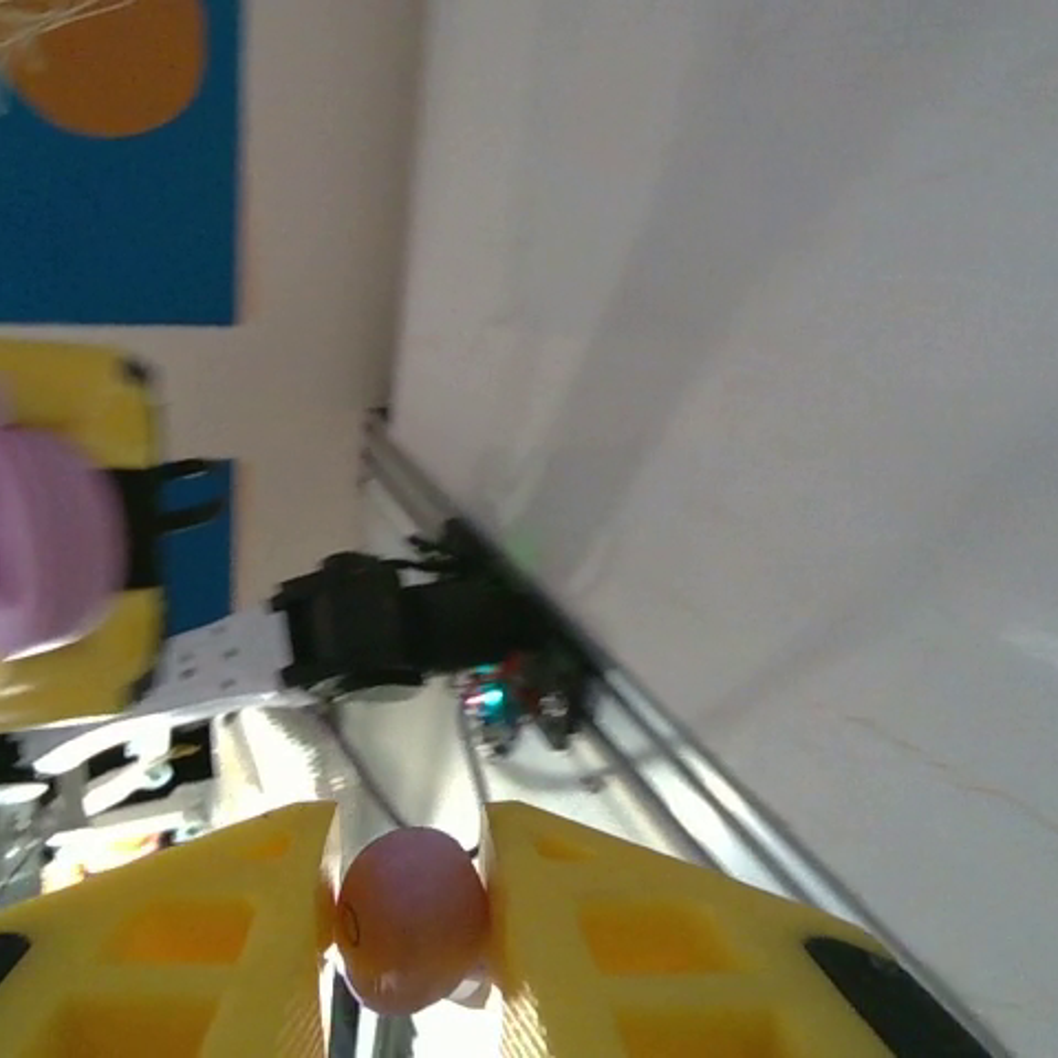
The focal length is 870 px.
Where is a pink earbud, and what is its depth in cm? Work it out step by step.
Location: (411, 918)
Edge pixels: (413, 827), (413, 1012)
Apparent size = 1012 - 827 = 185 px
Real size: about 1.7 cm
Distance = focal length * real size / apparent size = 870 * 1.7 / 185 = 8.0 cm
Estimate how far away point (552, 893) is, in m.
0.069
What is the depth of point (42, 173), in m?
0.647
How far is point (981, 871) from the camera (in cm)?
28.1
